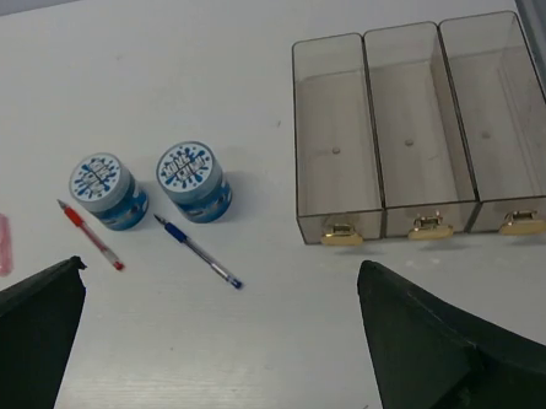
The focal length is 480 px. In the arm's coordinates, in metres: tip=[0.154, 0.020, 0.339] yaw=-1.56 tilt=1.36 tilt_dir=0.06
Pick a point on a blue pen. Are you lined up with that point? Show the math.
Blue pen: at (171, 226)
Where the gripper would land if lowered straight down: (325, 395)
Error right in the image ~ -0.155 m
Error up in the image ~ 0.181 m
Image right, in the arm's axes = (cos(yaw), sin(yaw)) = (cos(-1.56), sin(-1.56)) = (0.011, -1.000)
Image up, in the arm's axes = (-sin(yaw), cos(yaw)) = (1.000, 0.011)
Move = error right * image right + error up * image up = -0.155 * (0.011, -1.000) + 0.181 * (1.000, 0.011) = (0.179, 0.157) m
New position = tip + move = (0.154, 0.020) + (0.179, 0.157) = (0.333, 0.177) m
Length of the move = sqrt(0.179**2 + 0.157**2) = 0.238 m
Lined up (within 0.02 m)? 0.238 >= 0.02, so no
